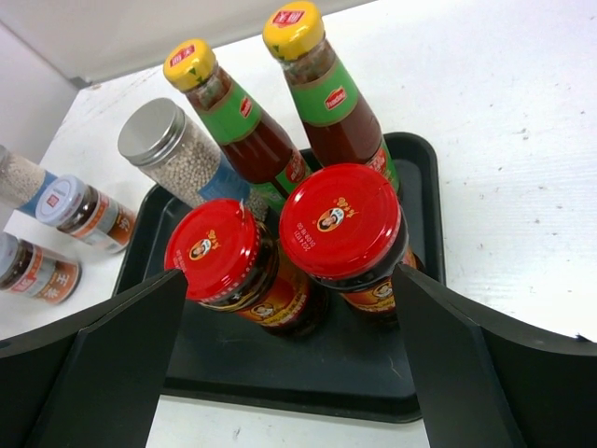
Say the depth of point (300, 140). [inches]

16.4 in.

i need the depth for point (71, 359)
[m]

Maybe 0.076 m.

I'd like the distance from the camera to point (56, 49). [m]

Roughly 0.716 m from the viewpoint.

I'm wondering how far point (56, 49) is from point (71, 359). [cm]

approx 86.1 cm

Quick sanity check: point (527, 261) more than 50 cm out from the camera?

no

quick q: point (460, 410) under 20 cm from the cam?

yes

